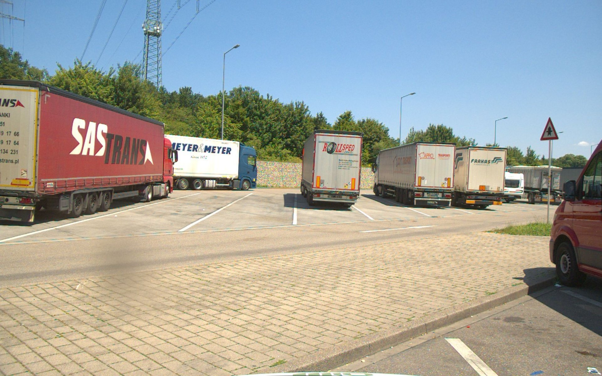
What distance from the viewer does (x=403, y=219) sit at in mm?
23336

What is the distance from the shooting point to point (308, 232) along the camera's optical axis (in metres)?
15.6

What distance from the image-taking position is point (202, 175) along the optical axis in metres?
41.1

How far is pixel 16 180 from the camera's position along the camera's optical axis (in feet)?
48.2

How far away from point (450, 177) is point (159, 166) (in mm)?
17794

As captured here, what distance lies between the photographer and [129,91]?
44.8m

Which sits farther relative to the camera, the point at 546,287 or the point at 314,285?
the point at 546,287

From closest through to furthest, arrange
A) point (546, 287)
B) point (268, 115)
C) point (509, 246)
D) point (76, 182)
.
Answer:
point (546, 287), point (509, 246), point (76, 182), point (268, 115)

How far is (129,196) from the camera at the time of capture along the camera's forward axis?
76.2ft

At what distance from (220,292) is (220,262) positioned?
1.89 m

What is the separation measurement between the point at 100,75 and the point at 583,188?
143 ft

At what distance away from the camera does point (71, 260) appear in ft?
30.8

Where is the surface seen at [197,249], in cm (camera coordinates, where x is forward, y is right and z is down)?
(1117, -240, 136)

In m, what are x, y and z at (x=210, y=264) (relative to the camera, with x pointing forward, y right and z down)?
(8.18, -1.54, 1.23)

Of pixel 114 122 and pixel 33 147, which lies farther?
pixel 114 122

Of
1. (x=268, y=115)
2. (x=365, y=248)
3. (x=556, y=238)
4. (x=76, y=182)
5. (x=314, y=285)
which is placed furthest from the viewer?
(x=268, y=115)

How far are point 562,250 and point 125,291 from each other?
6824mm

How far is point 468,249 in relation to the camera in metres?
11.1

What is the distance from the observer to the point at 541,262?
385 inches

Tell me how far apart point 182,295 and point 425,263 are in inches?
184

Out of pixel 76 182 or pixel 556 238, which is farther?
pixel 76 182

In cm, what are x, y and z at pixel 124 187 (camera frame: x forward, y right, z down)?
(2371, -848, 12)

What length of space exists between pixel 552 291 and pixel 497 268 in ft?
4.31
